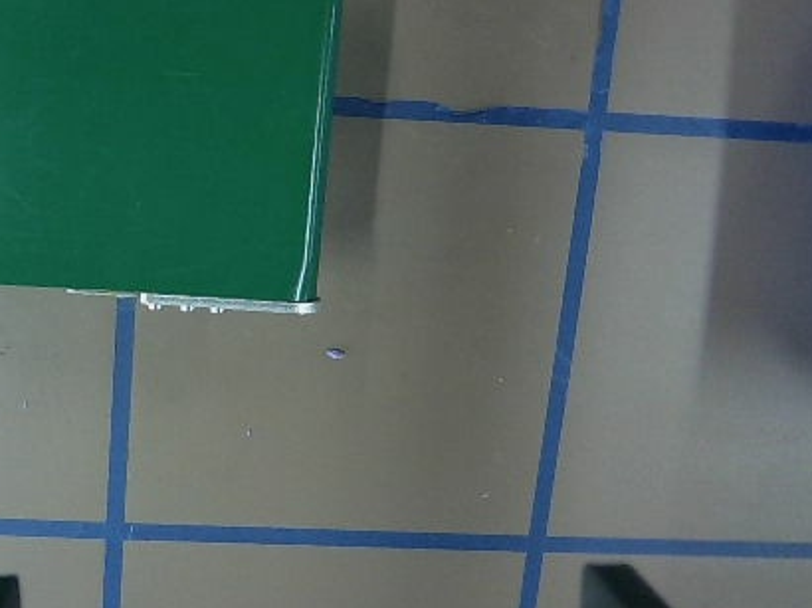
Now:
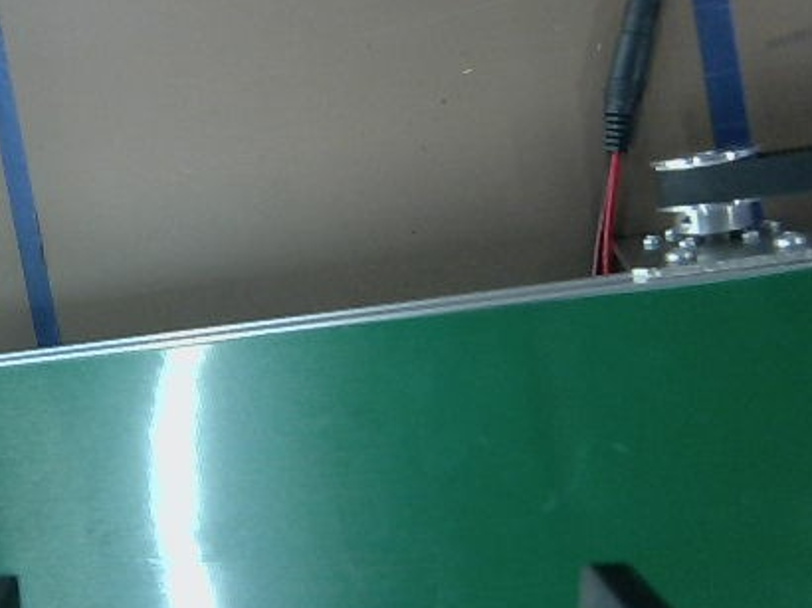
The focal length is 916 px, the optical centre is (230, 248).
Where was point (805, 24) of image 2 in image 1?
out of view
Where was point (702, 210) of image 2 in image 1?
out of view
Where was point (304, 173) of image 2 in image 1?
out of view
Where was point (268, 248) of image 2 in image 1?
out of view
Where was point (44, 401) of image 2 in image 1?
out of view
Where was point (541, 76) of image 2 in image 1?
out of view
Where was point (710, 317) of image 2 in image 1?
out of view
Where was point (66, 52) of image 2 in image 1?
out of view
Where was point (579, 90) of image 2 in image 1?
out of view
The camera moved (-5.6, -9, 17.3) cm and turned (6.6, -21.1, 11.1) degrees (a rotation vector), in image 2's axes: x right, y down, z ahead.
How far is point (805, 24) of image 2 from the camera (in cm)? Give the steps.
Same point in image 1: out of view, so can't triangulate
Depth by eye ≈ 27.0 cm
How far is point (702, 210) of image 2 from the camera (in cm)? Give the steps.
Same point in image 1: out of view, so can't triangulate
Depth by eye ≈ 24.5 cm
